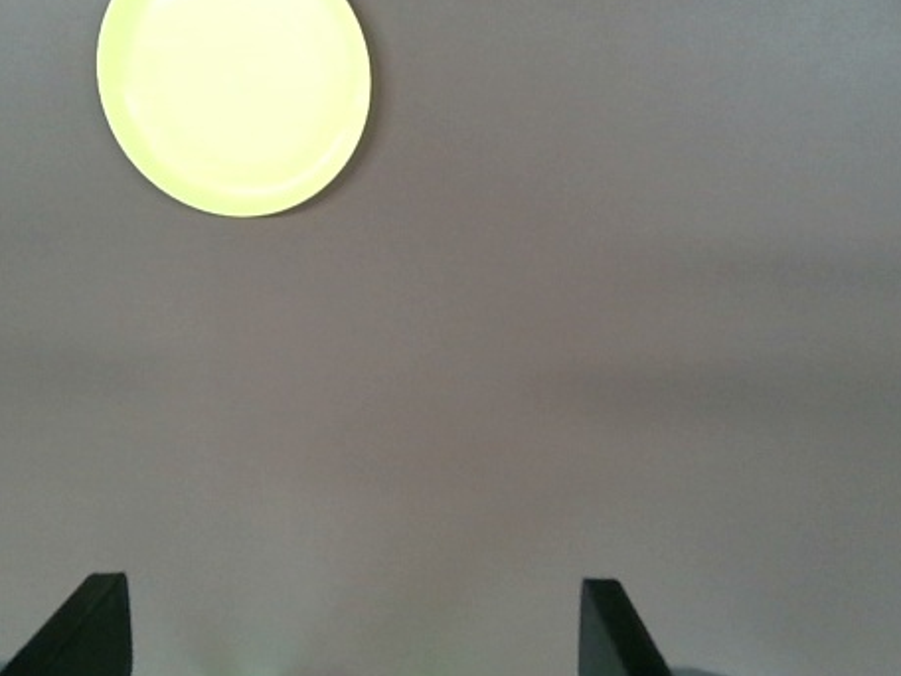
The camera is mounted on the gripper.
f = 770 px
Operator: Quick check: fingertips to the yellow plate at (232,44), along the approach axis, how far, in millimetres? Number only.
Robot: 383
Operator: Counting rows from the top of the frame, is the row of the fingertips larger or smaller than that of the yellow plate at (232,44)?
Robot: larger
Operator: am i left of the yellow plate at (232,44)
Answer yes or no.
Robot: no
